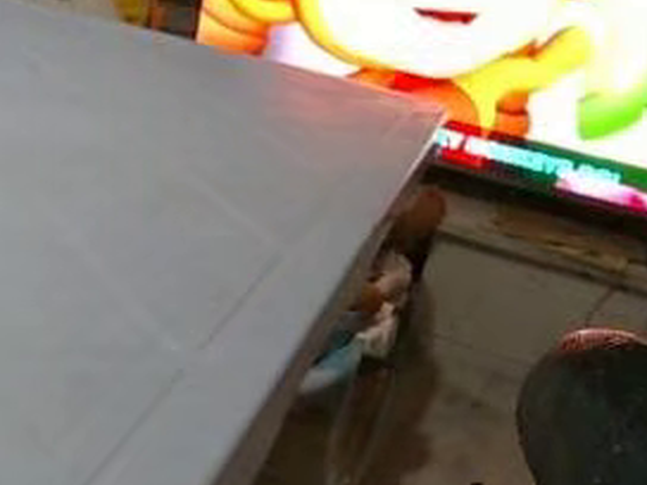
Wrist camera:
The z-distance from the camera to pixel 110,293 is 44.1 cm.
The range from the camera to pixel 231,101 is 87.0 cm.
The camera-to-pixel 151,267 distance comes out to 47.5 cm.
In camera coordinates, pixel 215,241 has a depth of 52.3 cm.
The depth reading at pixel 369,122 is 88.7 cm.
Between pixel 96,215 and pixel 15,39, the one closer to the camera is pixel 96,215.
